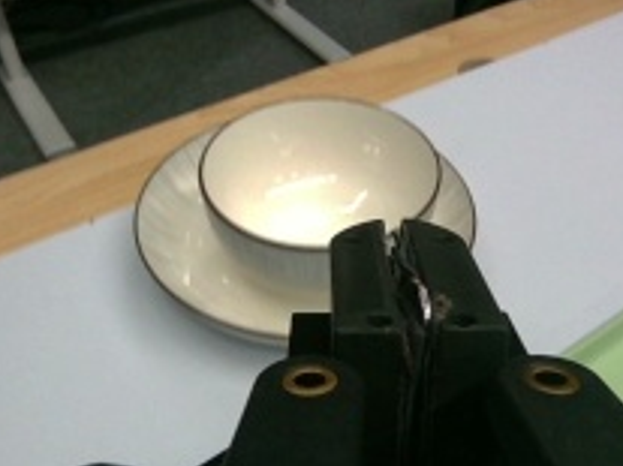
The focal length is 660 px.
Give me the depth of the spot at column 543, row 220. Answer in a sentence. Relative to the camera, the spot at column 543, row 220 sits at a depth of 39 cm.
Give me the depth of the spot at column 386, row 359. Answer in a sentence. Relative to the camera, the spot at column 386, row 359 sits at a depth of 8 cm.
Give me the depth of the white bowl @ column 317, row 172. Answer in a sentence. Relative to the camera, the white bowl @ column 317, row 172 sits at a depth of 36 cm.
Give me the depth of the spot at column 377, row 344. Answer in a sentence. Relative to the camera, the spot at column 377, row 344 sits at a depth of 8 cm.
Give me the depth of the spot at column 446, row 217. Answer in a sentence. Relative to the camera, the spot at column 446, row 217 sits at a depth of 36 cm.
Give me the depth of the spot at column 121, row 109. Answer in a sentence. Relative to the camera, the spot at column 121, row 109 sits at a depth of 160 cm.
